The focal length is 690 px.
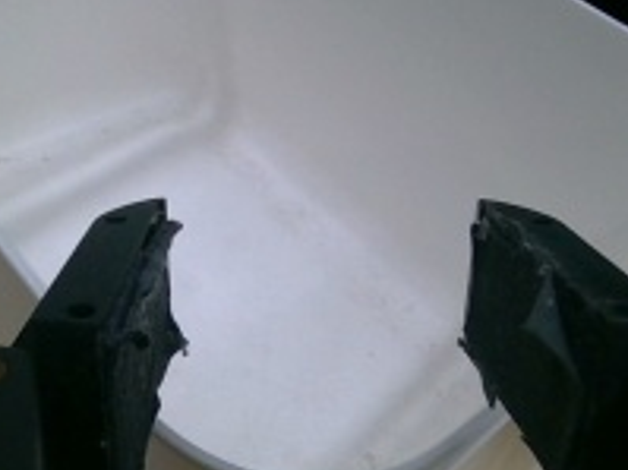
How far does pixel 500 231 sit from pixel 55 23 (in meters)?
0.268

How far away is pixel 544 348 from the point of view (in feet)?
0.286

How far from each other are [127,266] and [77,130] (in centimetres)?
27.5

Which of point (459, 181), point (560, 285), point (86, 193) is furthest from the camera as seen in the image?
point (86, 193)

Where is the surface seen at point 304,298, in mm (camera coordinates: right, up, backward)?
(-5, -27, -300)

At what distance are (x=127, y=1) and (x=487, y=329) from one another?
0.275 meters

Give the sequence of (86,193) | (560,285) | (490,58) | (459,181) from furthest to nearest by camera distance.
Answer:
(86,193) → (459,181) → (490,58) → (560,285)

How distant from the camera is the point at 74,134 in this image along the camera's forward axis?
334 millimetres

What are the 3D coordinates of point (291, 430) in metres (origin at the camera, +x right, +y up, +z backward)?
(-0.009, -0.073, -0.258)

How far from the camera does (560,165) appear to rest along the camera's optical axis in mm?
259

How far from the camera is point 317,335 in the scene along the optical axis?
0.288 metres

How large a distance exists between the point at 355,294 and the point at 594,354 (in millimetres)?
228

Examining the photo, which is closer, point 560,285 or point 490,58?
point 560,285

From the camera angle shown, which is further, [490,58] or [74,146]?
[74,146]

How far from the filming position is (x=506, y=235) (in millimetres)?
102

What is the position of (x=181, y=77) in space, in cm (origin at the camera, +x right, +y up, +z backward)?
(-7.0, 8.3, -35.4)

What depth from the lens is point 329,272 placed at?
0.311 m

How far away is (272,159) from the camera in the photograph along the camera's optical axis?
0.347m

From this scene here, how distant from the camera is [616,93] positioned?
0.780 feet

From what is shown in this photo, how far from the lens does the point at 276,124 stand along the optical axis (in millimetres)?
347

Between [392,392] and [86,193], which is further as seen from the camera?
[86,193]

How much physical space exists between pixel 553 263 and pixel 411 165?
0.716ft

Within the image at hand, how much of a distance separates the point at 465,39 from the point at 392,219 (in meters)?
0.088
